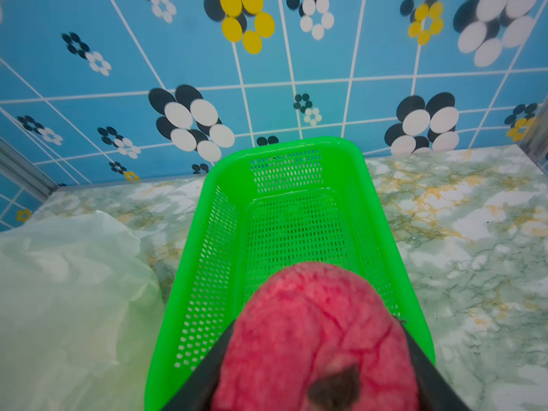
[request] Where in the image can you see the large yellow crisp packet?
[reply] Large yellow crisp packet not found
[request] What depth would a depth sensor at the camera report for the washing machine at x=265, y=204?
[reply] No washing machine in view
[request] Compare the depth of point x=378, y=170 and point x=194, y=265. Which is farther?
[reply] Point x=378, y=170
[request] Is the gap between the camera and point x=266, y=189 smaller than 900 millimeters?
[reply] Yes
[request] How far back is point x=372, y=167 relative to the red fruit at x=312, y=313, as seen by the camera?
[reply] 389 millimeters
